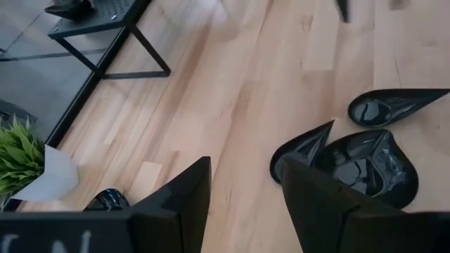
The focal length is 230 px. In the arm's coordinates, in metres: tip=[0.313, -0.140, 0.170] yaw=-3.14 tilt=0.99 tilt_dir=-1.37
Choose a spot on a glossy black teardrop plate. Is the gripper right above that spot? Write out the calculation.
Glossy black teardrop plate: at (364, 160)
Spot straight below the gripper: (284, 235)
Gap right in the picture: about 0.093 m
Gap up in the picture: about 0.061 m
Picture right, in the arm's axes = (cos(yaw), sin(yaw)) = (cos(-3.14), sin(-3.14)) = (-1.000, -0.002)
Picture up, in the arm's axes = (-sin(yaw), cos(yaw)) = (0.002, -1.000)
Move = gap right * picture right + gap up * picture up = 0.093 * (-1.000, -0.002) + 0.061 * (0.002, -1.000) = (-0.093, -0.061) m
Goal = tip + move = (0.313, -0.140) + (-0.093, -0.061) = (0.220, -0.201) m
Distance to move = sqrt((-0.093)^2 + (-0.061)^2) = 0.111 m
Lined up (within 0.02 m)? 0.111 >= 0.02, so no
